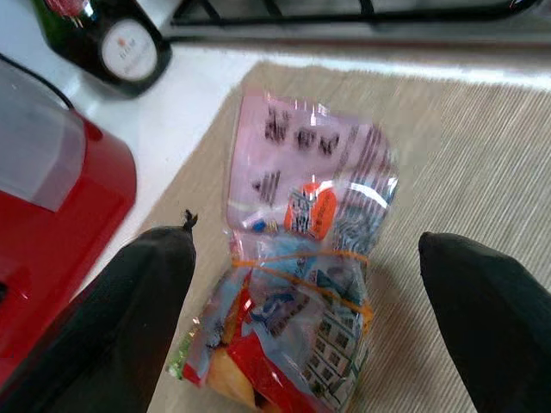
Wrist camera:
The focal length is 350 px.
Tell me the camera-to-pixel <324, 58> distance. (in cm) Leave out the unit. 25.0
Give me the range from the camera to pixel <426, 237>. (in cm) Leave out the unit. 9.9
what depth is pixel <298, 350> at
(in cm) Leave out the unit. 12.3
